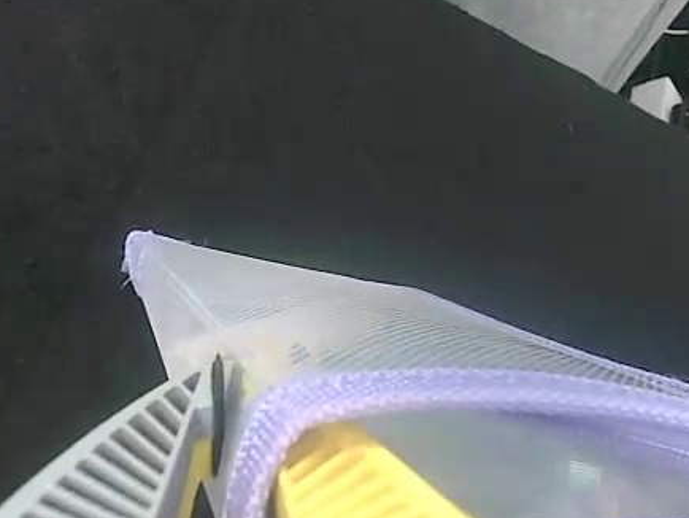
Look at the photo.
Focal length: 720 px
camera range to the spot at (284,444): 10.6 centimetres
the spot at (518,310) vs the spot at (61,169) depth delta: 5.5 centimetres
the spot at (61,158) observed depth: 30.3 centimetres
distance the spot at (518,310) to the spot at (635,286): 7.4 centimetres
